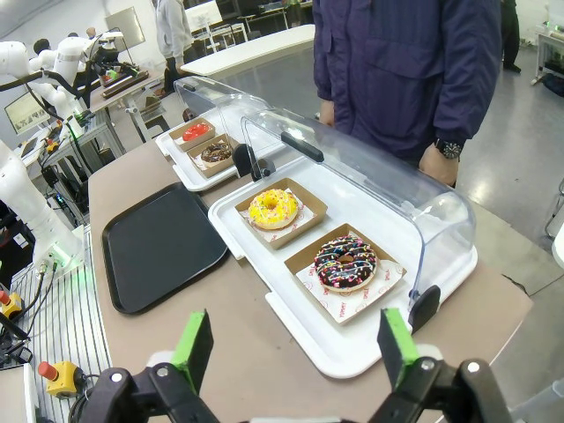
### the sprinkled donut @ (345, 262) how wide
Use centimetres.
about 8.8 centimetres

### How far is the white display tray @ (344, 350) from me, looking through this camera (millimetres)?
about 392 millimetres

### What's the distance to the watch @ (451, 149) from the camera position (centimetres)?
about 60.0 centimetres

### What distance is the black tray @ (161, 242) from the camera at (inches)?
about 25.5 inches

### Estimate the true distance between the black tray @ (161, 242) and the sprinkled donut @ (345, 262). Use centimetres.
about 40.0 centimetres

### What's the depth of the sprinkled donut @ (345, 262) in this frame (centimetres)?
about 45.7 centimetres

